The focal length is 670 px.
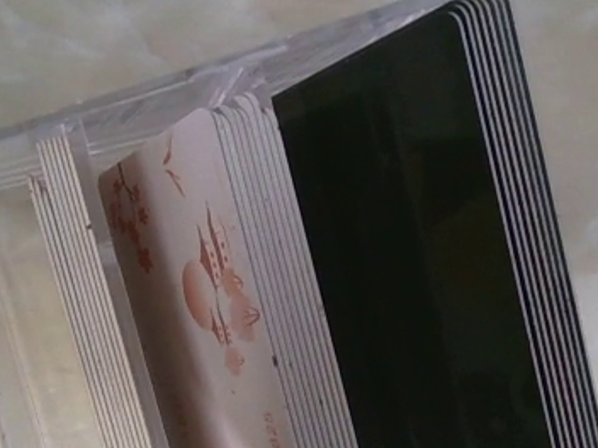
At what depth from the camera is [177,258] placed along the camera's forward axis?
11.7 cm

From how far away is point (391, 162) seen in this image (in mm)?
99

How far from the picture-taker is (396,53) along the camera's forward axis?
9.6 cm

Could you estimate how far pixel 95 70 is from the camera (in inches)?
6.68

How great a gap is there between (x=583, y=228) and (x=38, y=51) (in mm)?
140

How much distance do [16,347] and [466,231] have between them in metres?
0.127

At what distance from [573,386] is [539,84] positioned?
0.094 metres

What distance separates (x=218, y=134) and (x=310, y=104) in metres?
0.015

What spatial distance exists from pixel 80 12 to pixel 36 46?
0.014 metres

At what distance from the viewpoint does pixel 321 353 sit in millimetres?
100

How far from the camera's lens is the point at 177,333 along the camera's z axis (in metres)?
0.120

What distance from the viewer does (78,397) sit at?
0.556ft

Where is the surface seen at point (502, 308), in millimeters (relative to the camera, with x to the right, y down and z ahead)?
(28, 11, 89)

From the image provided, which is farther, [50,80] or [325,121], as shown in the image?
[50,80]

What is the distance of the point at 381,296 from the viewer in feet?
0.335

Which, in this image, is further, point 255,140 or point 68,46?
point 68,46

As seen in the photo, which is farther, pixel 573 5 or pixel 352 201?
pixel 573 5

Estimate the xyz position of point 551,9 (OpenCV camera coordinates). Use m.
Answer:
(0.061, -0.051, 0.162)

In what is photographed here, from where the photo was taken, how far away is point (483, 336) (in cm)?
9.1

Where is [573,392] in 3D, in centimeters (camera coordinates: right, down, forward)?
(3.8, 2.3, 8.9)

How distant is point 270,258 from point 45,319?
3.65 inches
